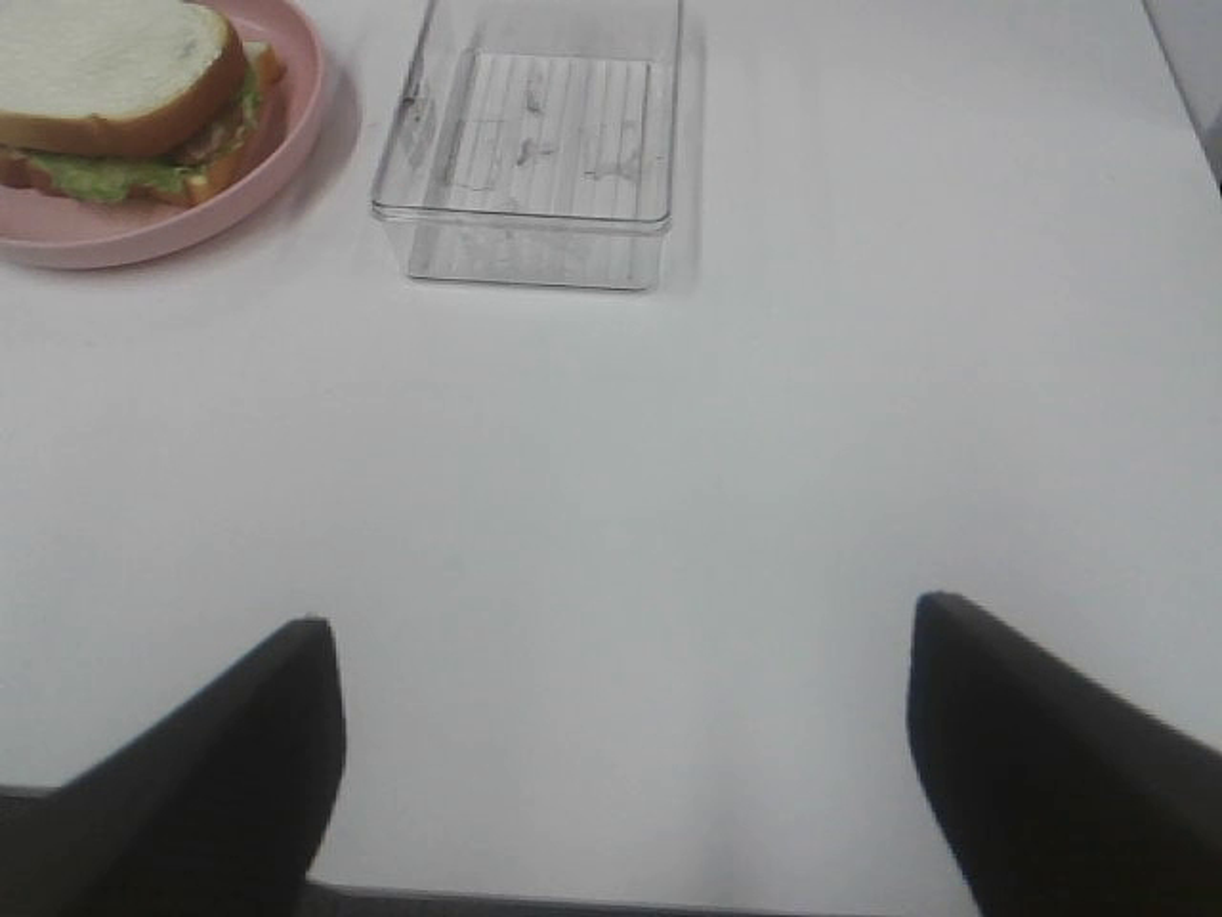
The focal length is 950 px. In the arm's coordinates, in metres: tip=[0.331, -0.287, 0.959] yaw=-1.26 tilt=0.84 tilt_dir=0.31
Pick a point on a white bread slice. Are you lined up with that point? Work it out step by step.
White bread slice: at (104, 77)
Where the gripper would land if lowered vertically: (595, 829)
Offset right in the picture ≈ -0.225 m
Offset up in the picture ≈ 0.320 m
Picture right, in the arm's axes = (cos(yaw), sin(yaw)) = (cos(-1.26), sin(-1.26)) = (0.306, -0.952)
Picture up, in the arm's axes = (-sin(yaw), cos(yaw)) = (0.952, 0.306)
Move = offset right × picture right + offset up × picture up = -0.225 × (0.306, -0.952) + 0.320 × (0.952, 0.306) = (0.236, 0.312) m
Target = tip + move = (0.331, -0.287) + (0.236, 0.312) = (0.567, 0.025) m
Distance to move = √(0.236² + 0.312²) = 0.391 m
Lined up (within 0.02 m)? 0.391 ≥ 0.02, so no
